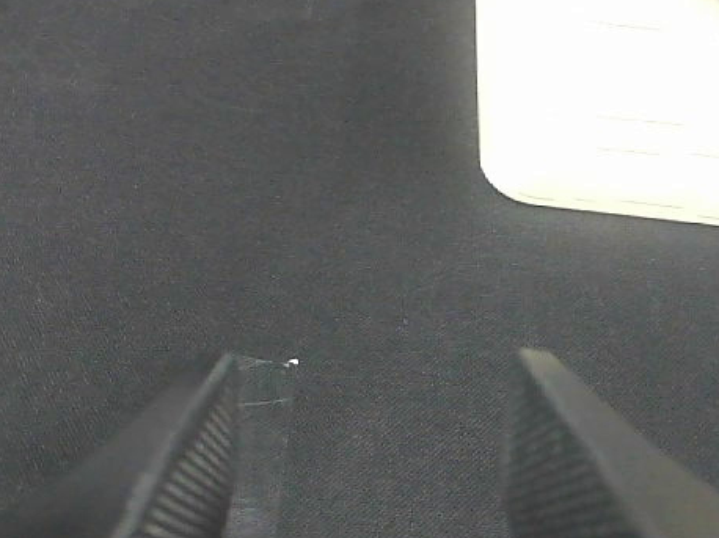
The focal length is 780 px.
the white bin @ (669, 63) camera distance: 0.355 metres
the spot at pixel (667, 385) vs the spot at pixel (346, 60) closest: The spot at pixel (667, 385)
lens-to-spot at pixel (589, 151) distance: 0.412 metres
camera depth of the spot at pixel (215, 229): 0.429 metres
